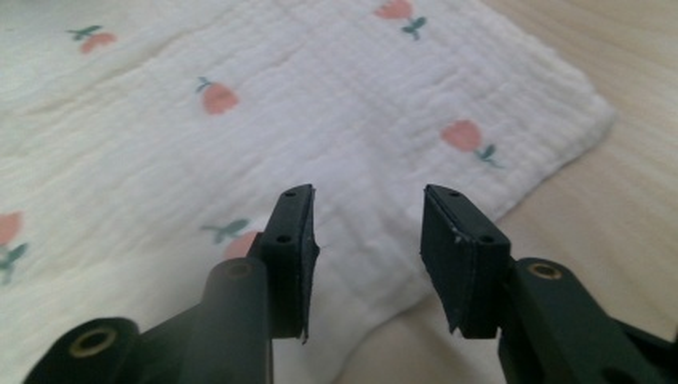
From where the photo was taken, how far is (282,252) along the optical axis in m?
0.07

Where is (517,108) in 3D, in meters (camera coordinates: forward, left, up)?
(0.142, -0.074, 0.035)

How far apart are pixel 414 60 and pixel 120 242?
0.14 m

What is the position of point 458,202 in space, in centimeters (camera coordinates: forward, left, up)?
(8.8, -3.1, -0.2)

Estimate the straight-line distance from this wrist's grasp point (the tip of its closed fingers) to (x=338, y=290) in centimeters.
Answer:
2.7

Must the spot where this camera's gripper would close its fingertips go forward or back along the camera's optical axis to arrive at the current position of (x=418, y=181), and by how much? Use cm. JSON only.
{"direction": "forward", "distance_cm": 2.0}

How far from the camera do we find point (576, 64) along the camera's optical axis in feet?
0.49

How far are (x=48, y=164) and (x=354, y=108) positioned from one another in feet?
0.45

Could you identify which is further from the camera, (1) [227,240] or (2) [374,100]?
(2) [374,100]

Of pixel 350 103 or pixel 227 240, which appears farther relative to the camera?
pixel 350 103

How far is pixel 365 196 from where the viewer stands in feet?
0.43

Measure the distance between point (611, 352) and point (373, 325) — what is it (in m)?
0.07

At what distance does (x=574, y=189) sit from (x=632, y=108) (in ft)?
0.15

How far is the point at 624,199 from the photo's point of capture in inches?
4.84

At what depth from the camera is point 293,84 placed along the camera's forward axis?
0.517 feet

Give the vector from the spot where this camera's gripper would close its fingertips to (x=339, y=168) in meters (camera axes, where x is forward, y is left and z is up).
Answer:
(0.026, 0.008, 0.018)

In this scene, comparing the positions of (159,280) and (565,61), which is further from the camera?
(565,61)

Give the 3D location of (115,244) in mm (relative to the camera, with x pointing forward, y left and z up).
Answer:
(133, 86, -20)

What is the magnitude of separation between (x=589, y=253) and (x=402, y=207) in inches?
2.53

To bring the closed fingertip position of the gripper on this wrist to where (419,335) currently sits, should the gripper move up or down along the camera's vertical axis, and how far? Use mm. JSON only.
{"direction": "down", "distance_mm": 37}

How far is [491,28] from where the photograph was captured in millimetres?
161

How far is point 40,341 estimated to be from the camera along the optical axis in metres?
0.12

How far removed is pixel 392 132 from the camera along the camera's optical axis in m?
0.14

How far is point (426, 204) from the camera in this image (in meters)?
0.10

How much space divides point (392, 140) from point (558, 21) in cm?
10.0
